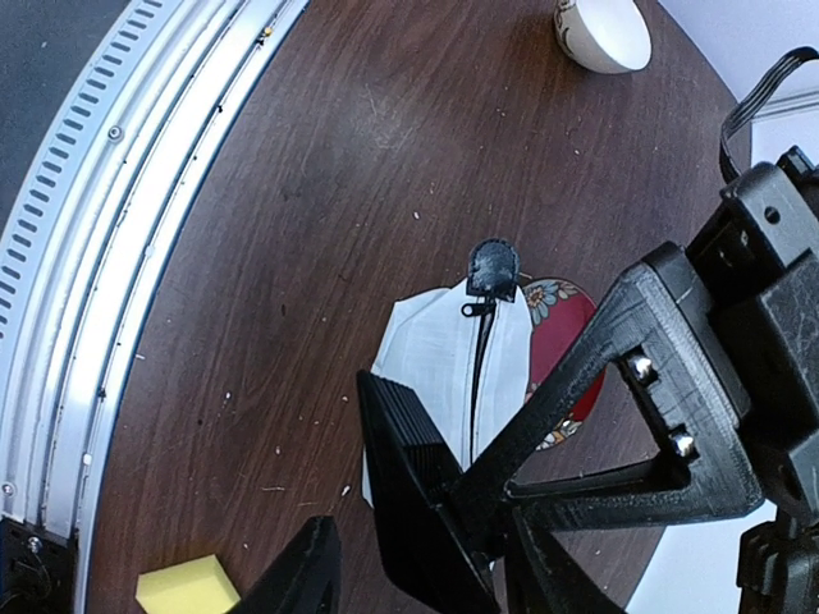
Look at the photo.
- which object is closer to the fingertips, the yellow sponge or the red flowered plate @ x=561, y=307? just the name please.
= yellow sponge
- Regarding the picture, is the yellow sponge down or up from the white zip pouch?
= down
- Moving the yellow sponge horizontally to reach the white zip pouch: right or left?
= right
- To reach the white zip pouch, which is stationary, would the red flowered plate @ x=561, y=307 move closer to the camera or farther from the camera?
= closer
